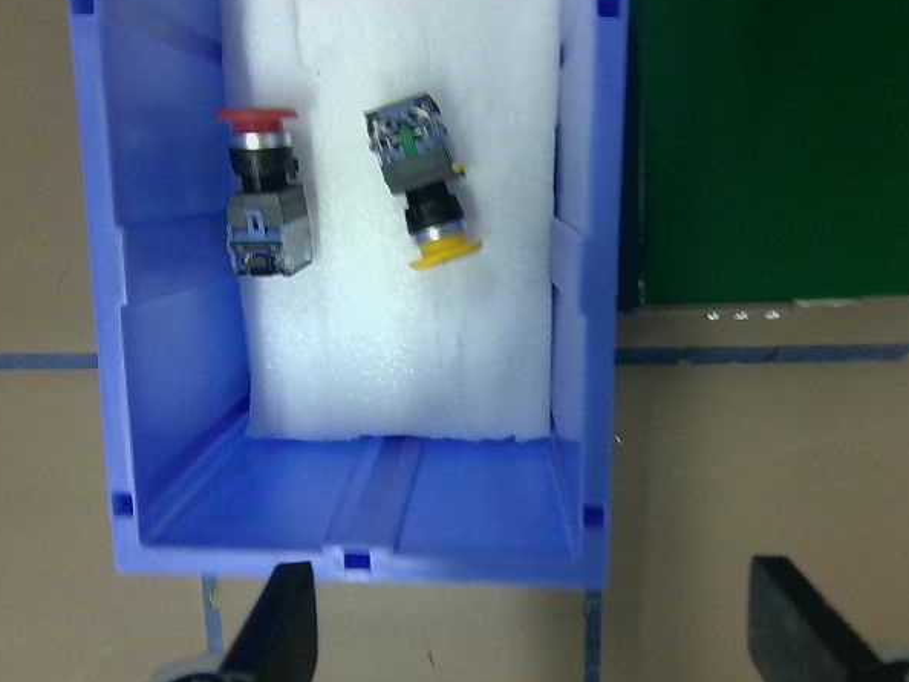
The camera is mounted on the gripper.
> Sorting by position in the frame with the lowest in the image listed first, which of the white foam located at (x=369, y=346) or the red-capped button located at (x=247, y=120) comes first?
the white foam
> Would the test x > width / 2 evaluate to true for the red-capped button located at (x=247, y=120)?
no
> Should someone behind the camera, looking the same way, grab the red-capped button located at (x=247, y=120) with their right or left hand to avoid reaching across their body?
left
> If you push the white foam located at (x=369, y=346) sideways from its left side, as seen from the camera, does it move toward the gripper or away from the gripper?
toward the gripper
